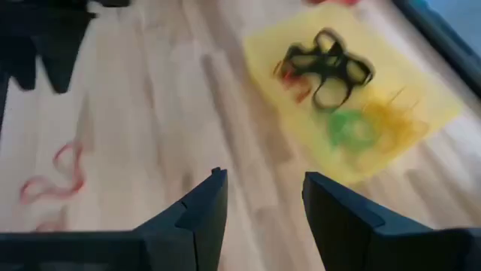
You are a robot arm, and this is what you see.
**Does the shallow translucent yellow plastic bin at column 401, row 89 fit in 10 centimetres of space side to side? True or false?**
false

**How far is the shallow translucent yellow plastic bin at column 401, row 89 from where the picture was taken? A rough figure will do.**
around 0.36 metres

